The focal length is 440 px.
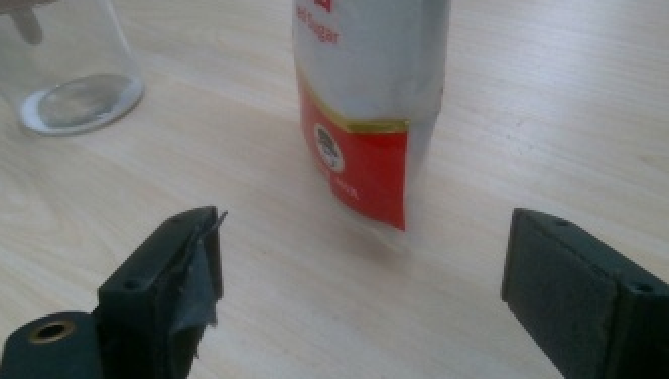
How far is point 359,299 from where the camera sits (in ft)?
0.57

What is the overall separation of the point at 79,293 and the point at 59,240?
36 mm

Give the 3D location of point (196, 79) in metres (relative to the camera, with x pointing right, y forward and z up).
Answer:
(-0.094, 0.298, 0.075)

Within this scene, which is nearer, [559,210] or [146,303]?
[146,303]

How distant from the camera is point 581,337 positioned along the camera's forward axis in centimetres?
7.4

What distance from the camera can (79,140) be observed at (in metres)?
0.26

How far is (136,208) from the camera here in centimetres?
21.6

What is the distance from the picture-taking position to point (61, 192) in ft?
0.74

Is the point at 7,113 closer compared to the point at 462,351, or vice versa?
the point at 462,351

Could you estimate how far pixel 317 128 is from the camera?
0.605ft

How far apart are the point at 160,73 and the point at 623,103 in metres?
0.29

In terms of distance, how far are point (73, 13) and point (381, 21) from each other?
185 millimetres

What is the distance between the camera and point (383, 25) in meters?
0.13

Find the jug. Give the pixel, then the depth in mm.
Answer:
(47, 45), 227 mm

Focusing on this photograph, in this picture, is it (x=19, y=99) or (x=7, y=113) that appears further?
(x=7, y=113)

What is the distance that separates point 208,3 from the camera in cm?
38.7

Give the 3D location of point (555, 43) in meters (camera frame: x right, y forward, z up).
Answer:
(0.152, 0.308, 0.100)

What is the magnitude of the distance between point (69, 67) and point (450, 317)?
23.4 centimetres
